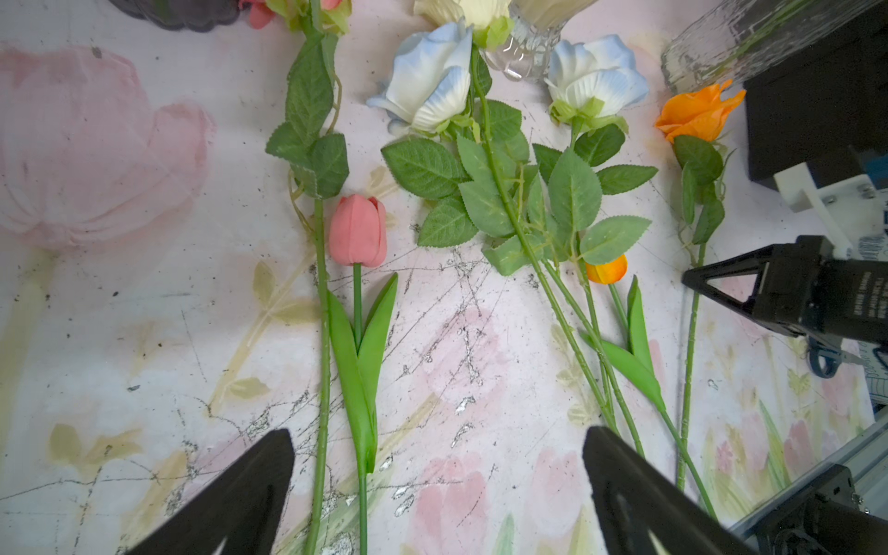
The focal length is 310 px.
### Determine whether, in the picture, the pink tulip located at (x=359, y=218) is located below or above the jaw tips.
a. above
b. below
a.

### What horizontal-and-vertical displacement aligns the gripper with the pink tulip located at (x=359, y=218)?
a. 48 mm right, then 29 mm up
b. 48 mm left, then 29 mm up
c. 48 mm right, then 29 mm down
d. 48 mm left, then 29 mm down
b.

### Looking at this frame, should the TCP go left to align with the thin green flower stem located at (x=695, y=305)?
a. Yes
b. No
b.

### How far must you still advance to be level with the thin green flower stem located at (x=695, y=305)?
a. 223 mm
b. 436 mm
a.

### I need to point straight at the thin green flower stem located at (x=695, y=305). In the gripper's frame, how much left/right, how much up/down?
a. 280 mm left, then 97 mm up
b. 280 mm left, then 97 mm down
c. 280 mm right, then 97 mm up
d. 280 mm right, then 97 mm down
d.

